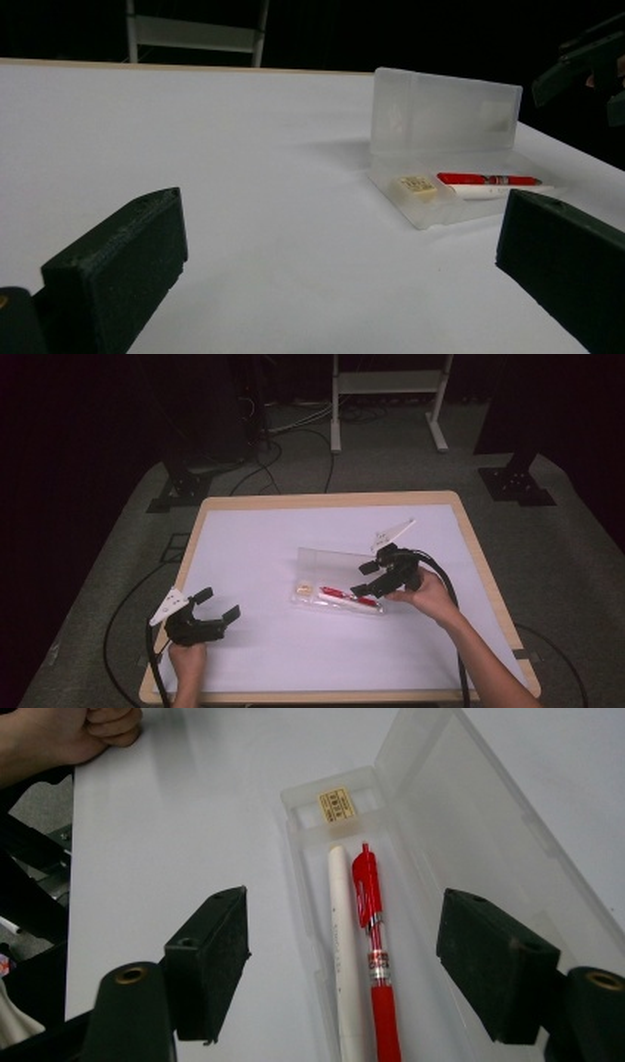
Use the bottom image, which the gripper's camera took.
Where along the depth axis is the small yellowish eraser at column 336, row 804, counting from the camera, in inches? about 9.1 inches
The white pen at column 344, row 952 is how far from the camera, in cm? about 18.2 centimetres
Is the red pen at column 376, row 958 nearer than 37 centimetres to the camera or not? yes
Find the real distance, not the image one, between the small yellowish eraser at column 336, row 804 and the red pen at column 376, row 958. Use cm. about 11.4 centimetres
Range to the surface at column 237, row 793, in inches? about 10.9 inches
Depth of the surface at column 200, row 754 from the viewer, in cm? about 31.2 centimetres
